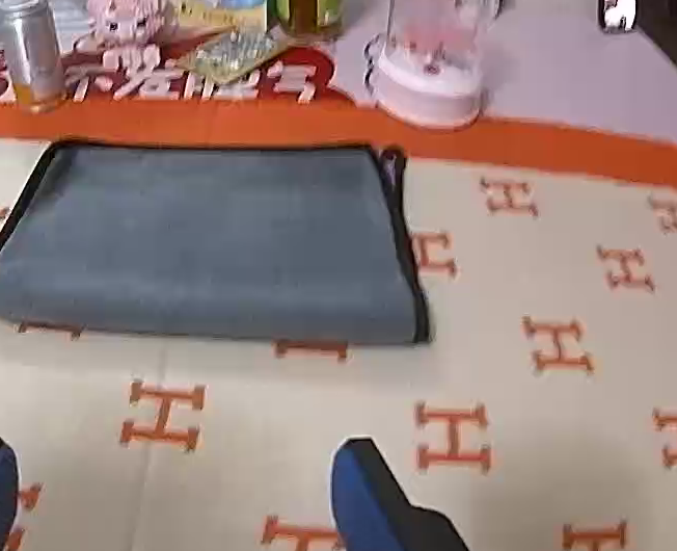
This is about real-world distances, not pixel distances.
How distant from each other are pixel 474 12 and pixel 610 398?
0.335 meters

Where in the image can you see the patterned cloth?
(588, 400)

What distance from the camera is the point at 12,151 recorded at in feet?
1.664

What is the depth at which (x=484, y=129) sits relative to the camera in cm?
58.4

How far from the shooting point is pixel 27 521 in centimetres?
30.0

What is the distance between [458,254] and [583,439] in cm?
16.5

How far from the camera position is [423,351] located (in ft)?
1.344

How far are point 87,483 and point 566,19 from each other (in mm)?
813

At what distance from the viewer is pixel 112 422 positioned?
0.349 m

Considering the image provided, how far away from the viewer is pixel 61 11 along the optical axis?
65.5cm

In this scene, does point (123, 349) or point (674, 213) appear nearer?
point (123, 349)

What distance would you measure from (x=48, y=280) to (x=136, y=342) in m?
0.072

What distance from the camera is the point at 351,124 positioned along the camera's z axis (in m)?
0.567

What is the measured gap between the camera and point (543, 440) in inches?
14.75

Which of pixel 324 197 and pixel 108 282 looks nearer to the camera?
pixel 108 282

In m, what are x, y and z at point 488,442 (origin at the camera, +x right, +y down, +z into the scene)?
(0.094, 0.098, 0.371)

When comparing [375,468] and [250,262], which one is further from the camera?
[250,262]

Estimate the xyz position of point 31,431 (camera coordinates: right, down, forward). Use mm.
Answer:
(-179, 95, 337)
